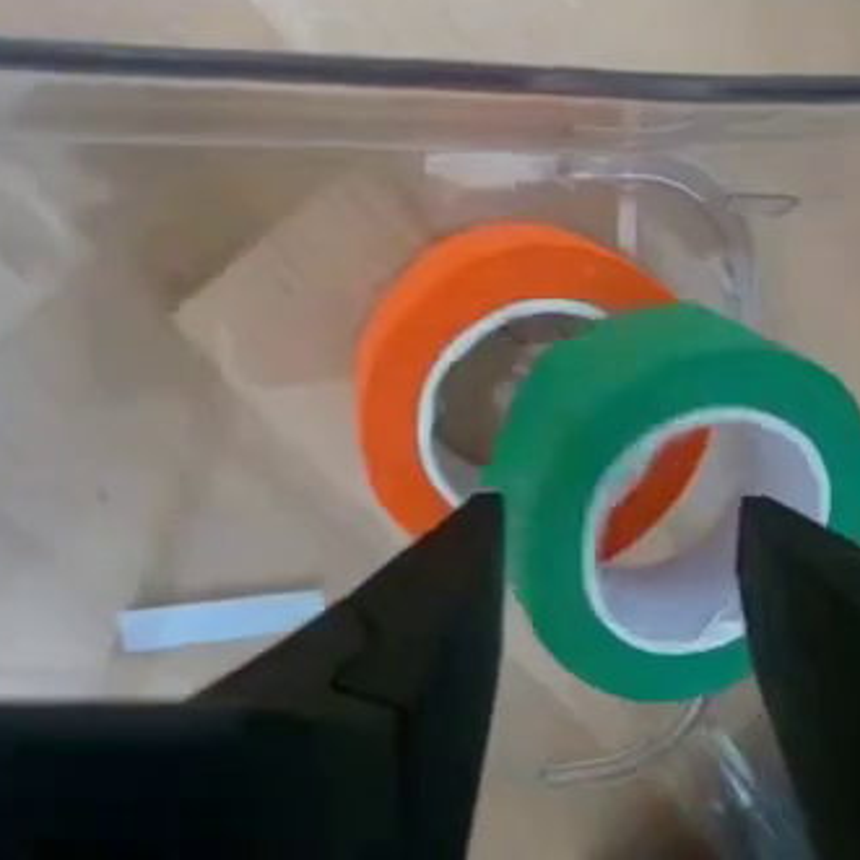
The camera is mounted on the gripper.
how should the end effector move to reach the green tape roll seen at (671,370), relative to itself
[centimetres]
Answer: 0.5cm right / 1.9cm up / 0.8cm forward.
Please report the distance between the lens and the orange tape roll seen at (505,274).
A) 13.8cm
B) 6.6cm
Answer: A
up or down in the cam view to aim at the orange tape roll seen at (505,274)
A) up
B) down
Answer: A
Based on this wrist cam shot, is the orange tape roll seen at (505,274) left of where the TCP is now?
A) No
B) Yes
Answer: B
